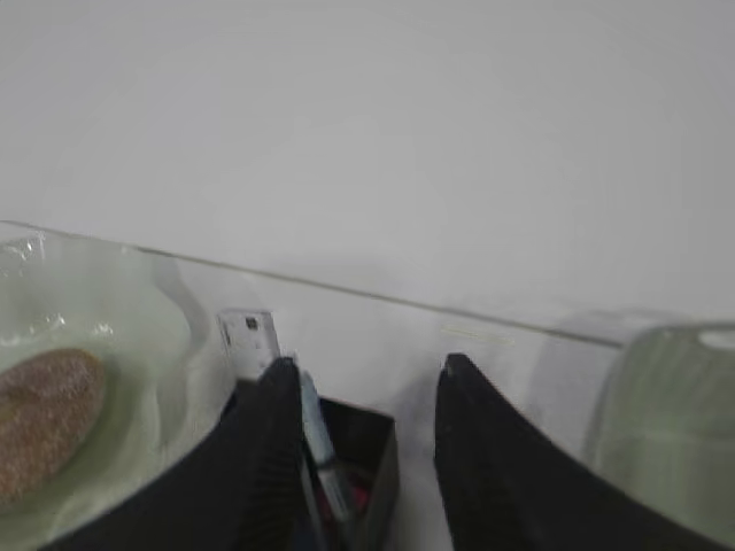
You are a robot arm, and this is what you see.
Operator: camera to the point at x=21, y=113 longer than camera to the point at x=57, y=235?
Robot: yes
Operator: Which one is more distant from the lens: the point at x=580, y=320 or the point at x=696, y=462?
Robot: The point at x=580, y=320 lies farther out.
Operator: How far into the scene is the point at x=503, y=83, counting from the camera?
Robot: The point at x=503, y=83 sits about 517 millimeters away.
